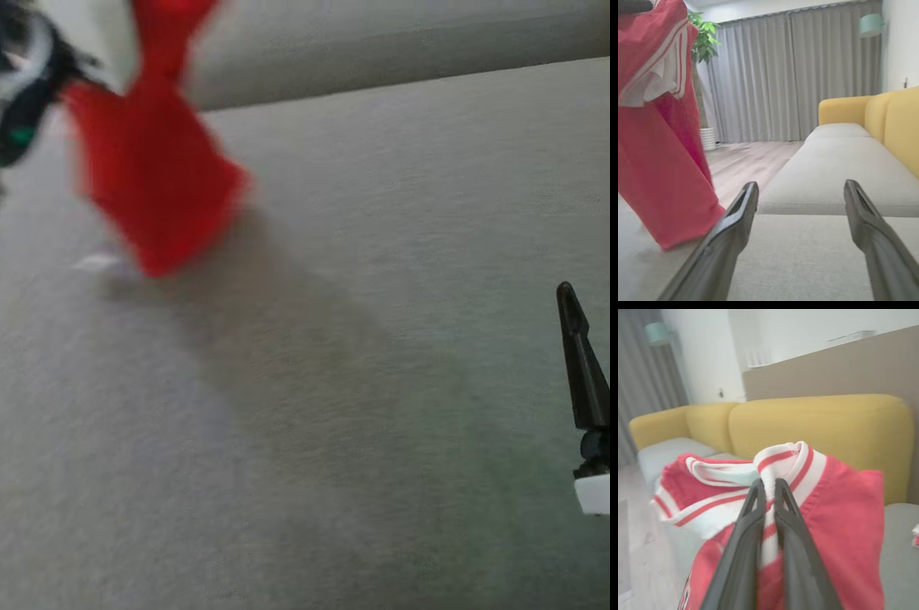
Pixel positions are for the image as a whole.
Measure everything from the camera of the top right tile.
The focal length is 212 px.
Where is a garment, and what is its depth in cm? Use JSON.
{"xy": [648, 140], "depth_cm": 30.0}
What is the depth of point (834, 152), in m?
1.067
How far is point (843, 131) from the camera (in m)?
1.876
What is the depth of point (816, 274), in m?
0.291
